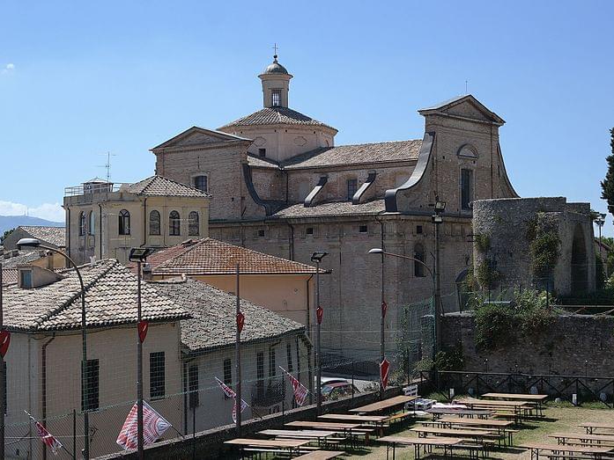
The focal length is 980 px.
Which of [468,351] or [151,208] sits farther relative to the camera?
[151,208]

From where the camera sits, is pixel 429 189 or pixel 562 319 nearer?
pixel 562 319

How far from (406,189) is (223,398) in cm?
2209

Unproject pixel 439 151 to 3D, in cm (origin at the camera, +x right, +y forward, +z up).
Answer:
(672, 4955, 399)

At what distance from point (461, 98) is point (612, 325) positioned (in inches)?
893

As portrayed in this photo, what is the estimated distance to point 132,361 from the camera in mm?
24749

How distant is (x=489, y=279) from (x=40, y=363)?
2091 centimetres

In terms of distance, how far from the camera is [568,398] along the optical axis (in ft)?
99.9

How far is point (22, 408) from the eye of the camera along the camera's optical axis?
22911 millimetres

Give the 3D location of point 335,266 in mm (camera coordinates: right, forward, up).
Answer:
(1404, 48608, -1798)

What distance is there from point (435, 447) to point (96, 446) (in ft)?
26.6

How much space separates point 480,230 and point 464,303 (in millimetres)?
2994

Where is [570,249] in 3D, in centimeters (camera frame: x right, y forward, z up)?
(1046, 3861, -77)

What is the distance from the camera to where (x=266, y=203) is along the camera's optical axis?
52794 mm

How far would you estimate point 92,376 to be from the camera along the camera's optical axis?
23.8 m

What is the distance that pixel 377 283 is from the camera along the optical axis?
47325mm

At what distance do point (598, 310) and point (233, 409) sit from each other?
48.9 feet

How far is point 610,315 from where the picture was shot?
31.7 meters

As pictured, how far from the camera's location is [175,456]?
21144 mm

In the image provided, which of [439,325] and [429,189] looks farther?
[429,189]

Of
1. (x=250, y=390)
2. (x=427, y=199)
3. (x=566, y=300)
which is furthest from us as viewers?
(x=427, y=199)

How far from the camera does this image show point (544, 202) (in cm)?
3766

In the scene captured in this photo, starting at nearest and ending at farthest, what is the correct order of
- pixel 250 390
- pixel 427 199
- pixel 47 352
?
pixel 47 352
pixel 250 390
pixel 427 199
